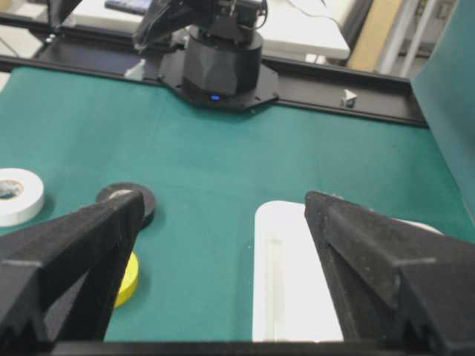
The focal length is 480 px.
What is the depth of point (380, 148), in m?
0.754
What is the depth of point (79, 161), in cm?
60.1
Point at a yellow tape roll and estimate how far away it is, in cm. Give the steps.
Position in the image: (129, 283)
Opposite edges: (122, 303), (137, 259)
Apparent span = sqrt((137 - 122)^2 + (303 - 259)^2) = 46 px
True span: about 4.3 cm
Depth = focal length * true span / apparent span = 480 * 4.3 / 46 = 44.9 cm
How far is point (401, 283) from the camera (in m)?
0.085
